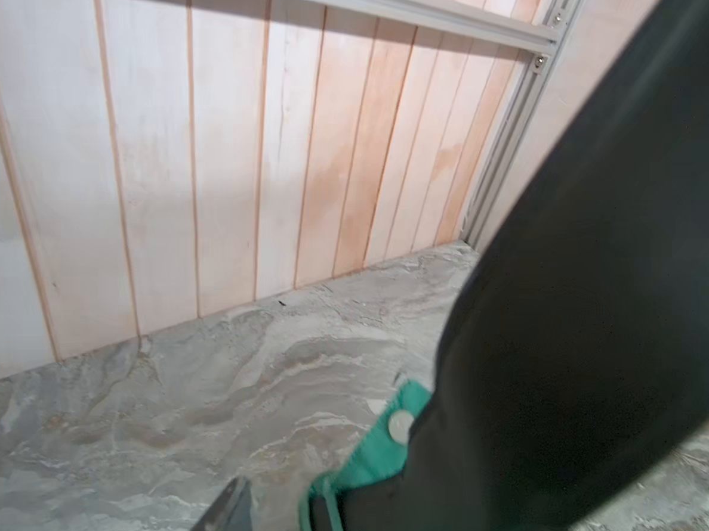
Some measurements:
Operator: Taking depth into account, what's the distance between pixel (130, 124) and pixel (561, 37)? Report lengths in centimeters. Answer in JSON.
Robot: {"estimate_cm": 61.5}
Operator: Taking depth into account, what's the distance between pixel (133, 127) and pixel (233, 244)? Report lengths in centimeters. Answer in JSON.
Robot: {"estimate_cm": 16.5}
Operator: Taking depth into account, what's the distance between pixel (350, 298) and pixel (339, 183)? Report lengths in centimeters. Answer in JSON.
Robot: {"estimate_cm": 16.0}
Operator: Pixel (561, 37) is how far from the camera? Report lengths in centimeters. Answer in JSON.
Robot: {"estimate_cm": 60.7}
